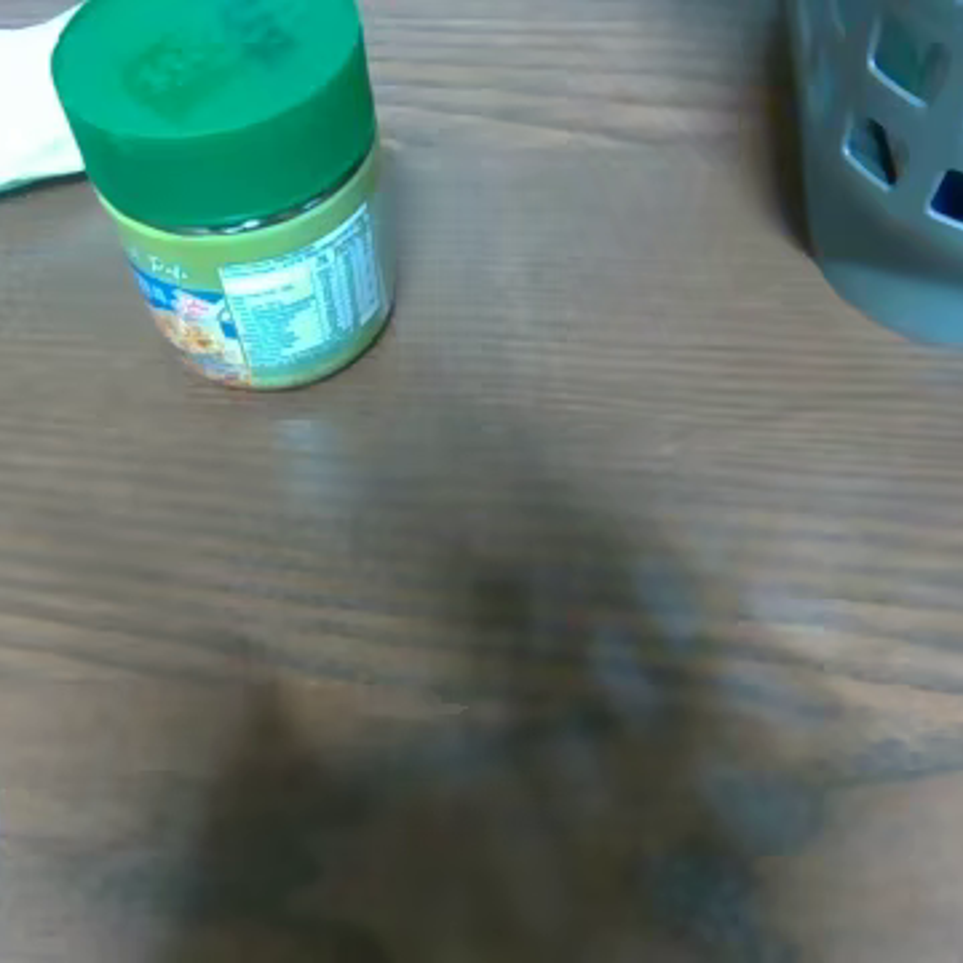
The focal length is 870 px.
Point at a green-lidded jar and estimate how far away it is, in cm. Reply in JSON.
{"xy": [215, 89], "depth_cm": 17.5}
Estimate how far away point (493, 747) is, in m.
0.184
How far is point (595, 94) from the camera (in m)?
0.293
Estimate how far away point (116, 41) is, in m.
0.186
